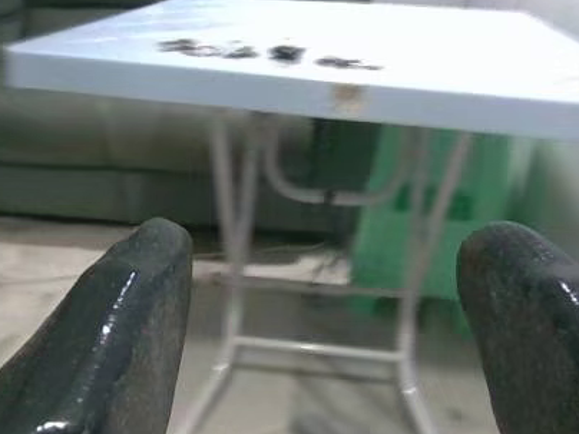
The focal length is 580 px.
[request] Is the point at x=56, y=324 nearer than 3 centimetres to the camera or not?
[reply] no
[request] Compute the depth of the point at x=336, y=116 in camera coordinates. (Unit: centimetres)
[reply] Estimated at 62.0 centimetres.
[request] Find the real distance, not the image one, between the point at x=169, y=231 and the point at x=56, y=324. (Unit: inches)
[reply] Roughly 1.1 inches.
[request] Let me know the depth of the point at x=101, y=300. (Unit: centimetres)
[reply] Estimated at 7.0 centimetres.
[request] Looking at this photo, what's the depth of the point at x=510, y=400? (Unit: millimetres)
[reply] I'd estimate 84 millimetres.
